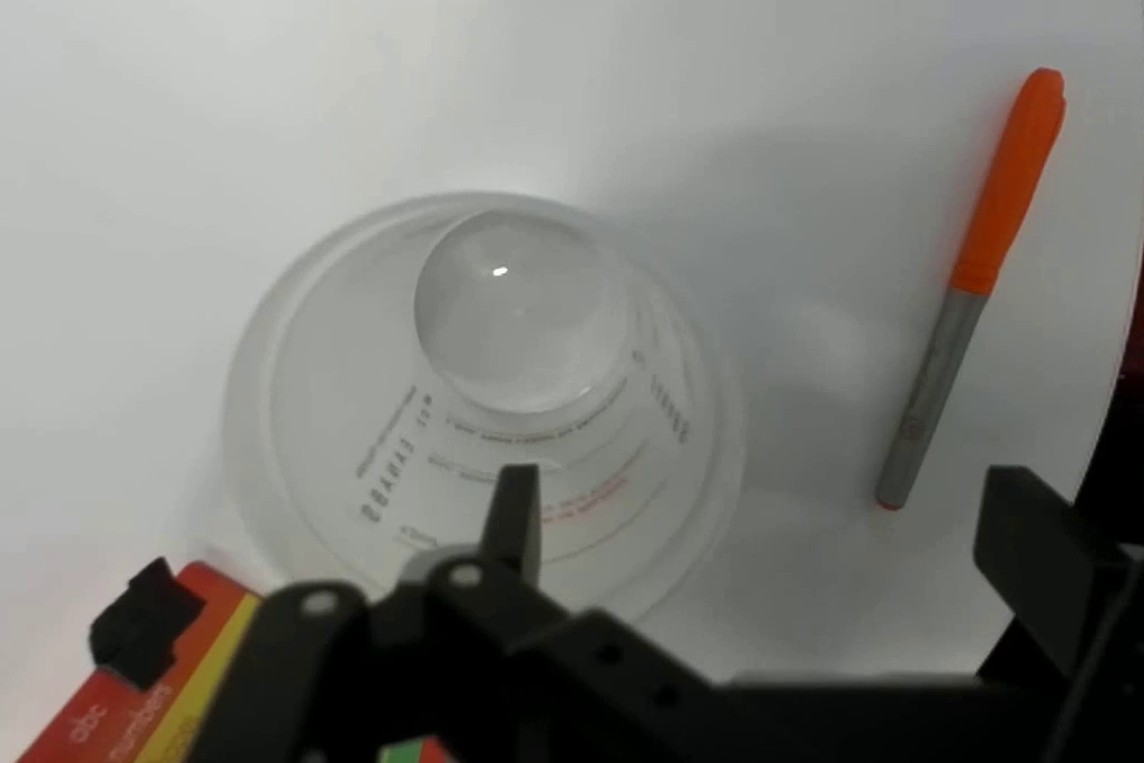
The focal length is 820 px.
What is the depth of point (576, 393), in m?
0.26
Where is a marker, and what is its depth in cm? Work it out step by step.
Pixel: (959, 305)
Edges: (881, 504), (1055, 70)
Size in the image = sqrt((1055 - 881)^2 + (504 - 70)^2) = 468 px
Actual size: about 14.1 cm
Distance = focal length * actual size / size in the image = 820 * 14.1 / 468 = 24.7 cm
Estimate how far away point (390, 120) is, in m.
0.23
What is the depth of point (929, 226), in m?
0.25
